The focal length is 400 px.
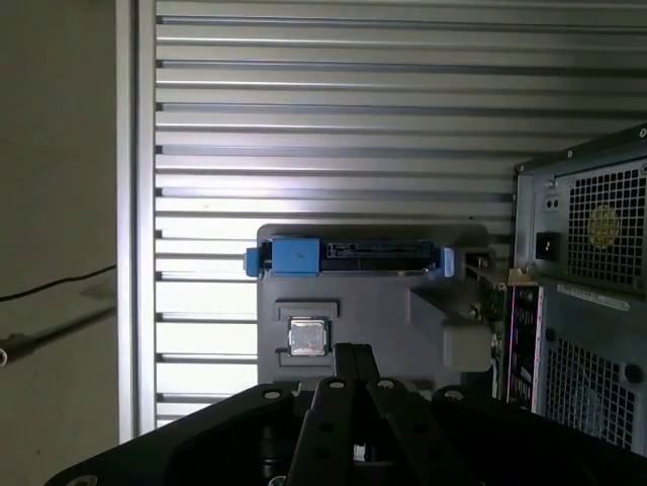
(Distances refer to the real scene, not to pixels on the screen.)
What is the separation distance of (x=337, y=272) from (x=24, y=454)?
1510 millimetres

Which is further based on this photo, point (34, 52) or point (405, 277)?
point (34, 52)

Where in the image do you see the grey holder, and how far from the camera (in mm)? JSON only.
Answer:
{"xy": [384, 303], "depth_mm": 372}

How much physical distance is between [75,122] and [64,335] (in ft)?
2.779

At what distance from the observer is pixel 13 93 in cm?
115.5

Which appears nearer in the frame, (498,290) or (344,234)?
(498,290)

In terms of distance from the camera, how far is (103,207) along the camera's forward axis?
1.168 metres

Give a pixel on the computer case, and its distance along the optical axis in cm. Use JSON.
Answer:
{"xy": [582, 303], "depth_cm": 27.3}

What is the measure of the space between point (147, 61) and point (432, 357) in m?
0.383

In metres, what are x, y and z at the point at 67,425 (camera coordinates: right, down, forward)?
(-0.793, 0.549, 1.218)

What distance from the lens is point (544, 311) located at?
0.320 meters

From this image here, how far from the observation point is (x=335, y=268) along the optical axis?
22.3cm

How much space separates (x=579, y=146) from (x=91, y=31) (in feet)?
4.384

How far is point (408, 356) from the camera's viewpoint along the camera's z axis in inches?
14.74

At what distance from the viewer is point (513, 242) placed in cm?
37.6

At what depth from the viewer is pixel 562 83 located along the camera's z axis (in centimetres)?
37.2

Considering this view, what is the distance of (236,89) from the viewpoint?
0.370 metres

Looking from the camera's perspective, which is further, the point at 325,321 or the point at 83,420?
the point at 83,420

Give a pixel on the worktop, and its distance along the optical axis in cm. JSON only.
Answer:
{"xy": [334, 122], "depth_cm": 37.2}

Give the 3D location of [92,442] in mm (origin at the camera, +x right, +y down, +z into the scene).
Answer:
(-716, 602, 1220)
